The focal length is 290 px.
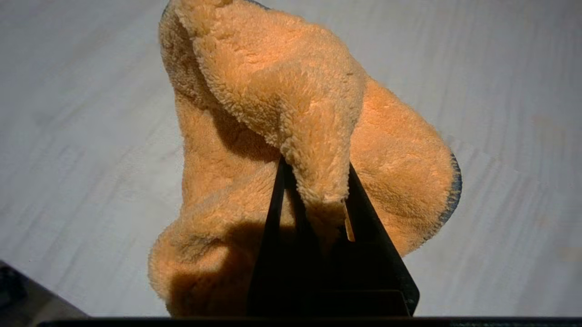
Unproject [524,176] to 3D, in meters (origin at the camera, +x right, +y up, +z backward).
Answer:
(0.151, -0.008, -0.188)

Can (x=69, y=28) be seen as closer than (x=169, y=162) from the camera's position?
No

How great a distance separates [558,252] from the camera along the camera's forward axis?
175 millimetres

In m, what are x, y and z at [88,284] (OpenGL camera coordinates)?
(-0.107, -0.064, -0.154)

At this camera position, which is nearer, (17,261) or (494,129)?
(17,261)

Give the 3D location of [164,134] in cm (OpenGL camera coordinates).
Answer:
(-7.8, 1.9, -18.1)

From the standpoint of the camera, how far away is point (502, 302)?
16.5cm

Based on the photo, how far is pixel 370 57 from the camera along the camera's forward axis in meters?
0.21

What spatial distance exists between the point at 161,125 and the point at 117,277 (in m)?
0.09

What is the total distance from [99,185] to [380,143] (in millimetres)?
157

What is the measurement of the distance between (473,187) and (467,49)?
10.6cm

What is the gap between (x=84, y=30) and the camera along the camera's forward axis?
0.20m

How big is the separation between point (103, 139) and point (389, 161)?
0.543 feet

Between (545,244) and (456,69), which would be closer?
(545,244)

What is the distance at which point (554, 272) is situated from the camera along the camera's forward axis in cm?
17.2

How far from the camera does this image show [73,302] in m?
0.15

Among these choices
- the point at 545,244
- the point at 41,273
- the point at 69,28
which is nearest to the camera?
the point at 41,273

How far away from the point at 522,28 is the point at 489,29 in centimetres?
2.7

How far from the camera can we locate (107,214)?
166 millimetres

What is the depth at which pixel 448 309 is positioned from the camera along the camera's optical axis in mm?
162

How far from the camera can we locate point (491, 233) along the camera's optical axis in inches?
6.93

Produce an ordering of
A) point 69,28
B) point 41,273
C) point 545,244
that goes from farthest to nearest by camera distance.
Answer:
point 69,28
point 545,244
point 41,273

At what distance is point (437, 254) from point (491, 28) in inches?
7.06
